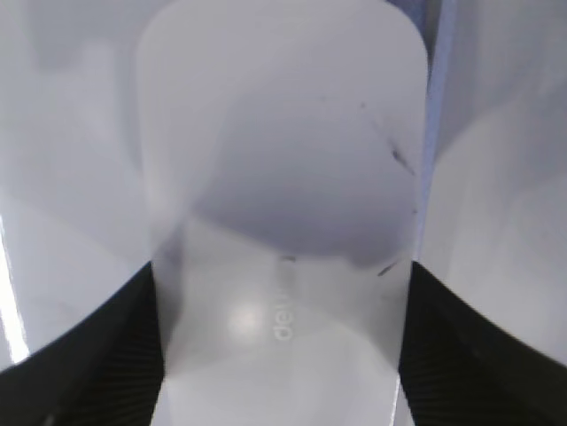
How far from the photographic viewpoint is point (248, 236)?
0.316ft

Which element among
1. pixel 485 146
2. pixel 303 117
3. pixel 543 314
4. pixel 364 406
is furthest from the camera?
pixel 543 314

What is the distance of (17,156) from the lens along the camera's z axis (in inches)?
4.83

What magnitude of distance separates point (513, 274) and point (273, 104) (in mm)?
113

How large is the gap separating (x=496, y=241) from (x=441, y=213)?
0.023 metres

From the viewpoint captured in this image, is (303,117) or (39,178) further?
(39,178)

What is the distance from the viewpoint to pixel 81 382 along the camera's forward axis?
0.224 ft

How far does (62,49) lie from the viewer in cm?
11.3

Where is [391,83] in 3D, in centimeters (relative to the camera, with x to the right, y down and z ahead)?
(2.2, -2.4, 9.1)

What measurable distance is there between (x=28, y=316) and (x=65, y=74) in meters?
0.080

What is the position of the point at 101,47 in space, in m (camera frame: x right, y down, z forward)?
(-0.047, -0.038, 0.113)

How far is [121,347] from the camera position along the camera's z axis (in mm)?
83

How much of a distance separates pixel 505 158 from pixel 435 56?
0.132 feet

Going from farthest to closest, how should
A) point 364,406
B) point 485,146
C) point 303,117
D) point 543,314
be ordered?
point 543,314
point 485,146
point 364,406
point 303,117

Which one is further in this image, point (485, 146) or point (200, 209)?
point (485, 146)

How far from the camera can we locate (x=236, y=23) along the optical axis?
0.289 ft

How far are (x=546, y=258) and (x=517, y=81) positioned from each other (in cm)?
6.4

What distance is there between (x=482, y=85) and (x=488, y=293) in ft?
0.241

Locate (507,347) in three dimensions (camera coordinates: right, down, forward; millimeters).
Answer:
(38, 26, 76)

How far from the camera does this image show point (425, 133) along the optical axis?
0.434ft

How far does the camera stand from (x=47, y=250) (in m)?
0.134

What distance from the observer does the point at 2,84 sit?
115 mm
